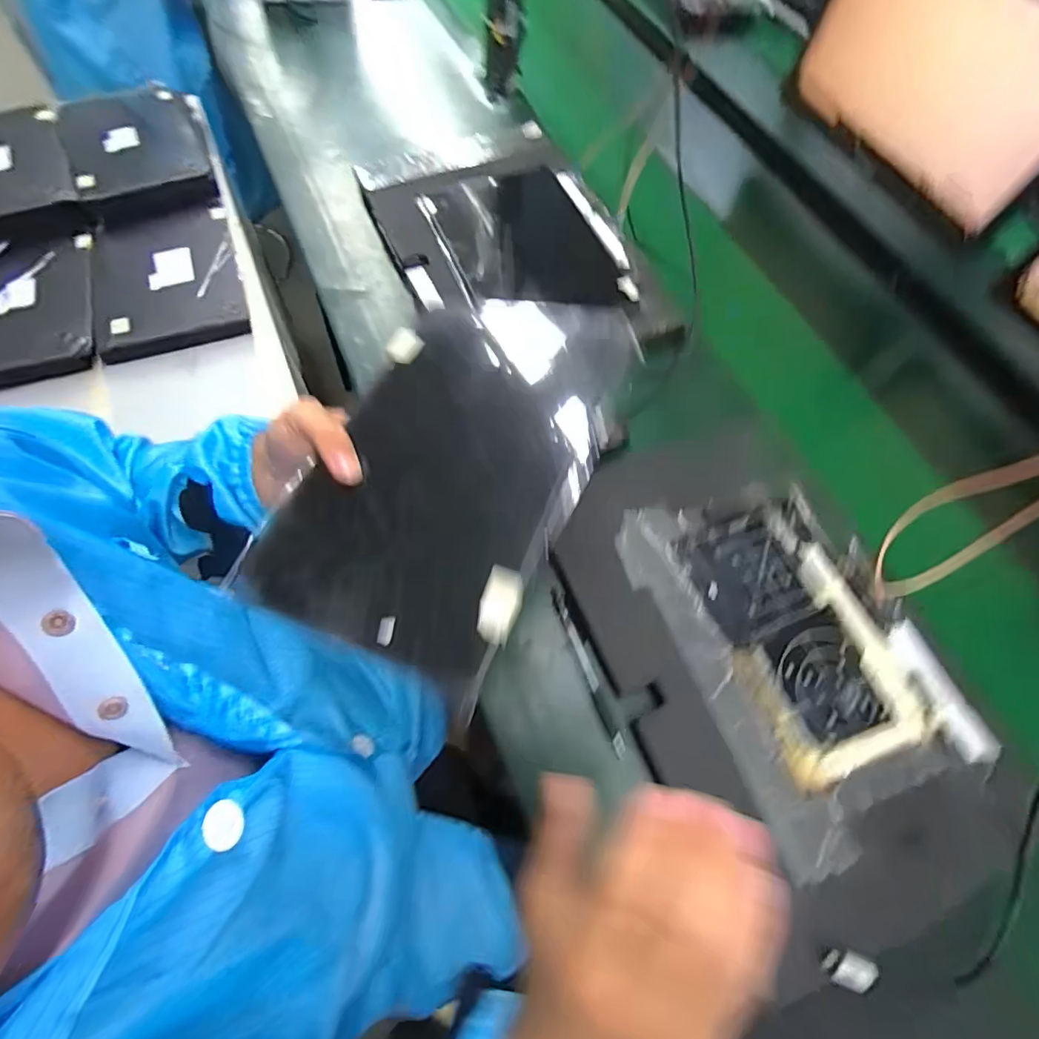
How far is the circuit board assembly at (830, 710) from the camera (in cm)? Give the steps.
Edge pixels: (637, 508), (851, 868)
Real span ≈ 34.2 cm
Span in pixels = √((851 − 637)² + (868 − 508)²) = 419 px
Focal length ≈ 500 px
Distance from the camera = focal length × real span ÷ span in pixels = 500 × 34.2 ÷ 419 = 40.8 cm
